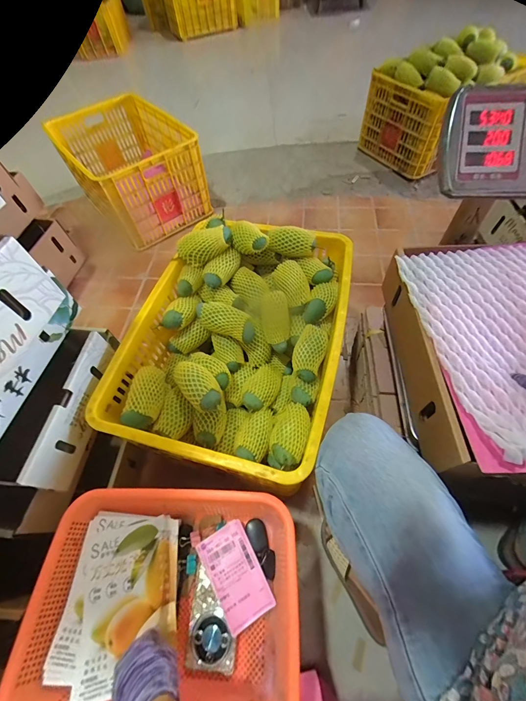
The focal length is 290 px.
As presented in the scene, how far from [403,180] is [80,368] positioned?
1683mm

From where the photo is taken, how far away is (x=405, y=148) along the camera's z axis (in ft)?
4.607

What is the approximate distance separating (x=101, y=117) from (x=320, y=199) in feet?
3.594

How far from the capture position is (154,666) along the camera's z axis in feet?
1.067

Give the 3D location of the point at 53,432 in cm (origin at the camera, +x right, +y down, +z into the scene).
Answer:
(-35.5, 14.0, 49.1)

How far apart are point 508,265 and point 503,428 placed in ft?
1.145

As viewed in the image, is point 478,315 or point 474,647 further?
point 478,315

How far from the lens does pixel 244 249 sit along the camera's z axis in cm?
71.9

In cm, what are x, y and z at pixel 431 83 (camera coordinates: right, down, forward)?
(68.2, -108.0, 117.1)

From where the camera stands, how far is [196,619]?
448 millimetres

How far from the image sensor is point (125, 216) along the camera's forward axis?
3.649ft

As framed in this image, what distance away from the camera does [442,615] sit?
313 millimetres

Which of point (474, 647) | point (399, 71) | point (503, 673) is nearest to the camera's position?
point (503, 673)

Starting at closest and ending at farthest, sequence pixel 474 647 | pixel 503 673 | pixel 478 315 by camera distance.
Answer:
1. pixel 503 673
2. pixel 474 647
3. pixel 478 315

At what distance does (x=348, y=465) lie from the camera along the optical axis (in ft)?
1.176

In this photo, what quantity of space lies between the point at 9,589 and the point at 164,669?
1.680 feet

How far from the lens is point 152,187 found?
1.114m

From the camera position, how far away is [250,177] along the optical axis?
1570 millimetres

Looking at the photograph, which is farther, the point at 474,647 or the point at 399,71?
the point at 399,71

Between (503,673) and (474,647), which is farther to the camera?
(474,647)

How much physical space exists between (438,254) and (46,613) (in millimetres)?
877

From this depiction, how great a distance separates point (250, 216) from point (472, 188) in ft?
3.402

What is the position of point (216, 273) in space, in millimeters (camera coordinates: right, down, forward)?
(-114, -187, 706)
